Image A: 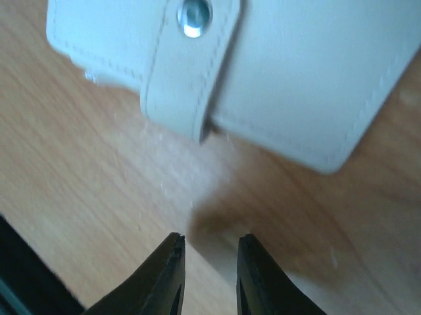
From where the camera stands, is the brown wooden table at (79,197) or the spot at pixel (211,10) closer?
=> spot at pixel (211,10)
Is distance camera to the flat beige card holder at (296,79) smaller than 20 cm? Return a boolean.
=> True
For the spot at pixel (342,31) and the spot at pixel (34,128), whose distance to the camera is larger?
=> spot at pixel (34,128)
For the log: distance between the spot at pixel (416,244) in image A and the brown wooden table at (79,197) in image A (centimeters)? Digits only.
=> 13.1
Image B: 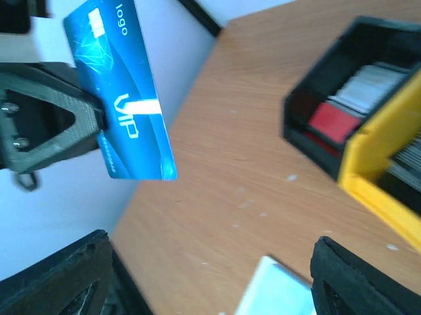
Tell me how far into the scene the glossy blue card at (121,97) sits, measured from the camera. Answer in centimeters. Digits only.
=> 12.0
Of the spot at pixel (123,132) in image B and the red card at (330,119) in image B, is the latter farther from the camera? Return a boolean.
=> True
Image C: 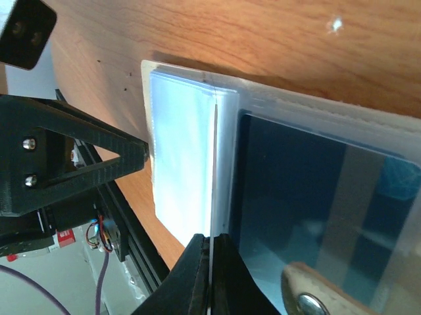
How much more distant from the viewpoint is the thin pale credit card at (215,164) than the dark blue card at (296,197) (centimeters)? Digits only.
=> 2.3
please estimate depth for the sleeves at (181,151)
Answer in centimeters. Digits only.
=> 13.2
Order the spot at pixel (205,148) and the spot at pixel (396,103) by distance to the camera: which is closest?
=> spot at pixel (396,103)
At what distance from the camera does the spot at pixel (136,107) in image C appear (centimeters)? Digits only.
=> 19.4
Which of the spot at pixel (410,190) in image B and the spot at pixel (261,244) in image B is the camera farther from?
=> spot at pixel (261,244) in image B
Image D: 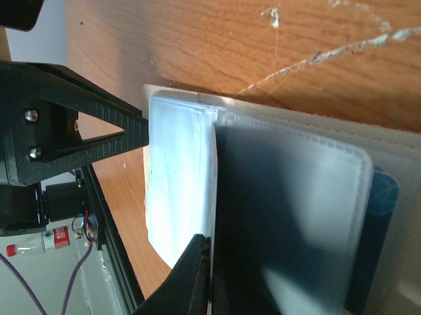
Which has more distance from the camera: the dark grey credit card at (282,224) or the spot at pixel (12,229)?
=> spot at pixel (12,229)
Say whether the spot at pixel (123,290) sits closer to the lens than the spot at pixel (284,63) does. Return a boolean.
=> False
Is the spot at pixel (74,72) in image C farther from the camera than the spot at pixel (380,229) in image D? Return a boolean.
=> True
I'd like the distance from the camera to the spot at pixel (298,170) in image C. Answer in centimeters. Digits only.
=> 8.6
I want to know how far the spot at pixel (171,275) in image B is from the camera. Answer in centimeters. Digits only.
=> 47.5
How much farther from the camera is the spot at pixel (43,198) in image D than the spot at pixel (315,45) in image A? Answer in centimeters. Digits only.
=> 33.2
